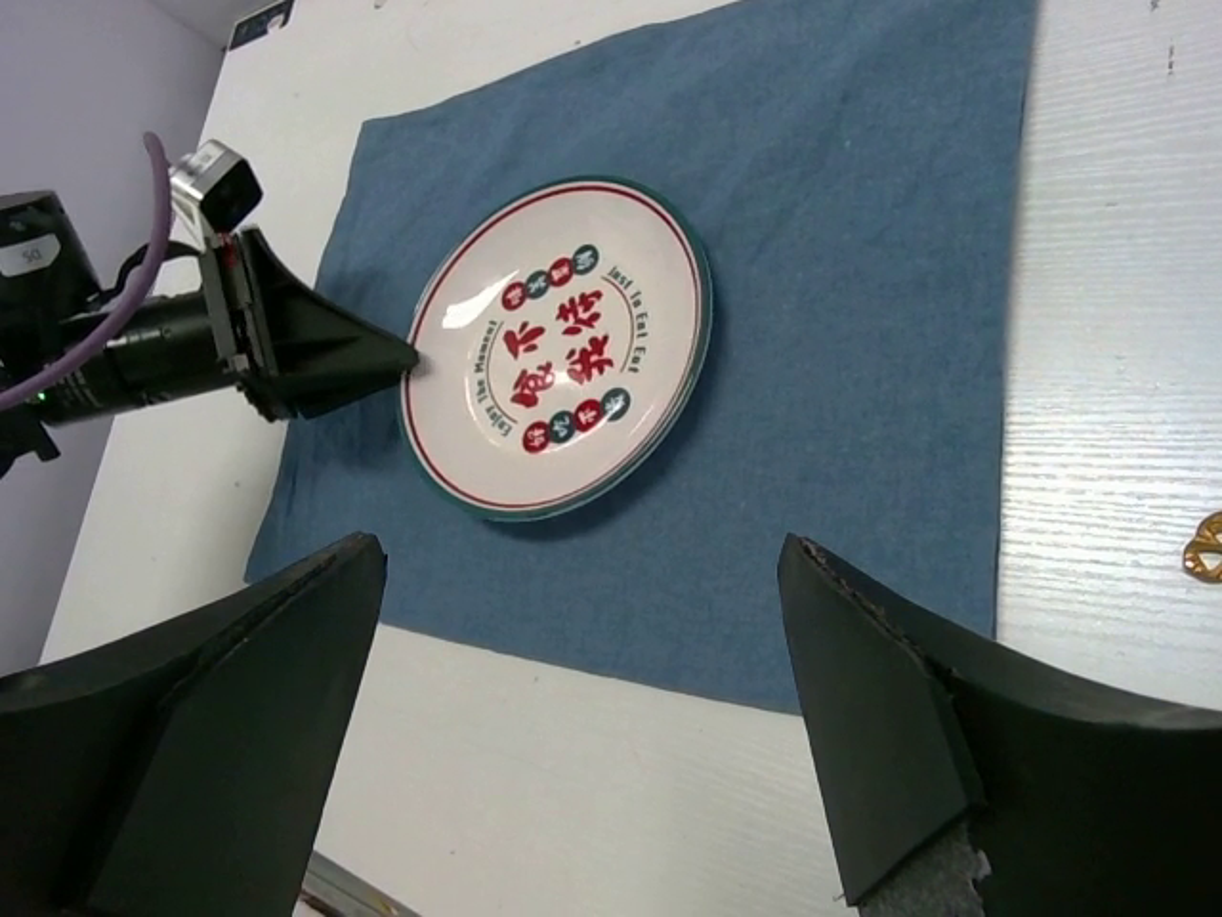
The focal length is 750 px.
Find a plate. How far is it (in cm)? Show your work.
Position in the image: (562, 323)
Endpoints: (438, 485), (673, 210)
Apparent size = sqrt((673 - 438)^2 + (485 - 210)^2) = 362 px
Actual size ≈ 19.7 cm
Depth = focal length * actual size / apparent size = 750 * 19.7 / 362 = 40.8 cm
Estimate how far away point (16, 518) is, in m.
0.713
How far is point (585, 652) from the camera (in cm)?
36.9
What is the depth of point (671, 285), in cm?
38.6
